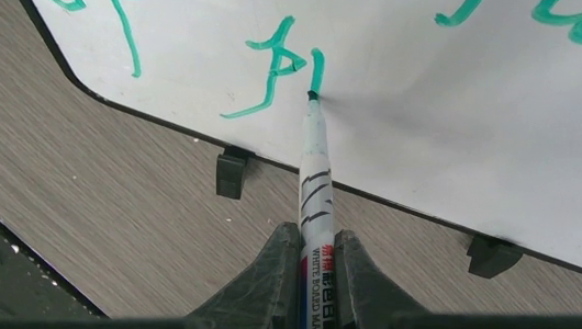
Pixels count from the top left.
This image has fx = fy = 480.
**Tell me how far into the scene point (400, 32) sits, measured from the camera. Measure in m. Number only.**
0.133

**I want to know how far point (378, 264) is from the camera. Measure in m. Number only.**
0.273

**How far into the scene is point (477, 142), counting from the camera? Measure in m. Number only.**
0.165

**Tell me whether point (467, 1) is closer to the camera than point (424, 295).**
Yep

**Tell me the distance between point (424, 295) and point (467, 1). Measure in m. Number only.**
0.200

**Tell me the distance from the viewpoint to point (344, 263). Measure in m. Number only.**
0.108

**Tell me the distance from the viewpoint to point (238, 242). Measure in m. Number only.**
0.281

